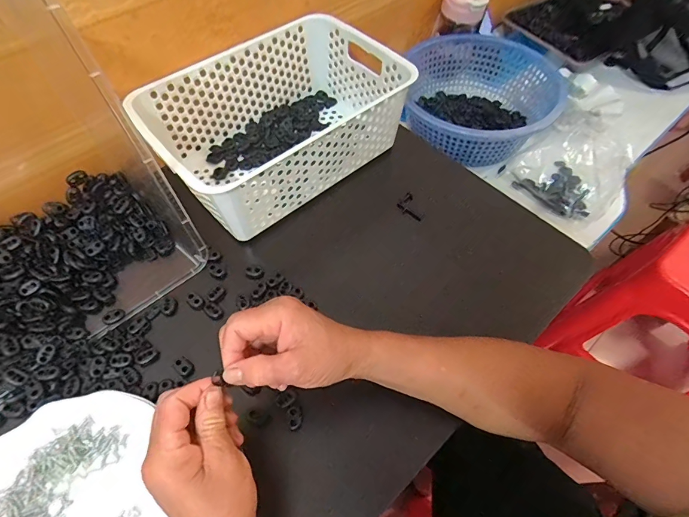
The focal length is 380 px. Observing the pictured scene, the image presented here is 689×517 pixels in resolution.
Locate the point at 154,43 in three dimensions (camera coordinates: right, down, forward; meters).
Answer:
(-0.217, -0.246, 0.439)

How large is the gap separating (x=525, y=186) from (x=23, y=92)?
65.9 cm

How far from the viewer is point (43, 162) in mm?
435

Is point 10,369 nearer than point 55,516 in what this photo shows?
No

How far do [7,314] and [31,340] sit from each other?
4.2 cm

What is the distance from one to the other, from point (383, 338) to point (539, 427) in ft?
0.488

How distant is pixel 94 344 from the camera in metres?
0.396

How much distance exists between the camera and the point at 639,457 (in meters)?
0.270

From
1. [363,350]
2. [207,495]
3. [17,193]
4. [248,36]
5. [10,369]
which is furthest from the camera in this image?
[248,36]

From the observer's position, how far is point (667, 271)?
2.495 feet

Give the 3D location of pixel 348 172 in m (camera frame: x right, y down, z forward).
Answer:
(0.005, -0.116, 0.515)

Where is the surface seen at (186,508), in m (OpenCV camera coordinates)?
(-0.098, 0.155, 0.238)

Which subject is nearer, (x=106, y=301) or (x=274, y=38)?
(x=106, y=301)

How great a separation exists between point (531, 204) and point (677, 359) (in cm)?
93.7

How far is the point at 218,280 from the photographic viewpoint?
448 millimetres

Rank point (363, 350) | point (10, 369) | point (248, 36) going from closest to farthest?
point (363, 350) < point (10, 369) < point (248, 36)

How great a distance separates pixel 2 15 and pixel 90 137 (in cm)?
12.8

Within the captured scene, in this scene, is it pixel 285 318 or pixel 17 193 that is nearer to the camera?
pixel 285 318

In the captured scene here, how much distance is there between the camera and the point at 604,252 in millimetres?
1117

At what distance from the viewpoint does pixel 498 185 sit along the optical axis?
25.54 inches

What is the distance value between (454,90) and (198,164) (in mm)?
531

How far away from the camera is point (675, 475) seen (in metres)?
0.253

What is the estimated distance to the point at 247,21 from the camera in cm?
50.6
